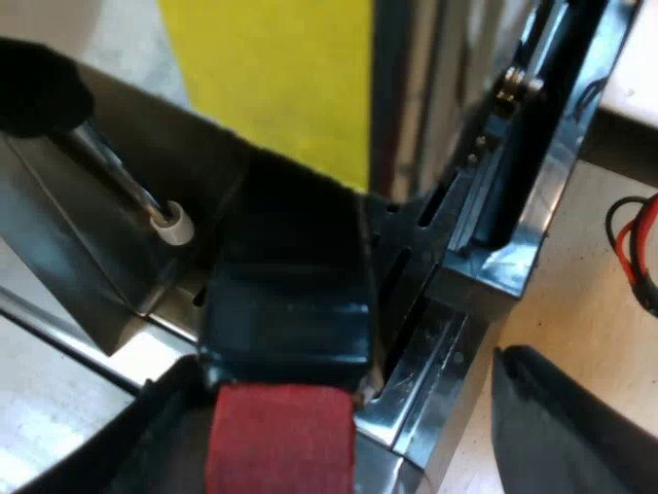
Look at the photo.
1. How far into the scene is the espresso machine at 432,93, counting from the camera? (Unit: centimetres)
6.5 cm
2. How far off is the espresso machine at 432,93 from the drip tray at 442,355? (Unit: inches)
7.5 in
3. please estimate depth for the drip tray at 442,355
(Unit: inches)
9.6 in
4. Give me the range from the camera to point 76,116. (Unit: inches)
6.3 in
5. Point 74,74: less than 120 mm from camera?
no
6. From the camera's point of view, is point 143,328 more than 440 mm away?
no
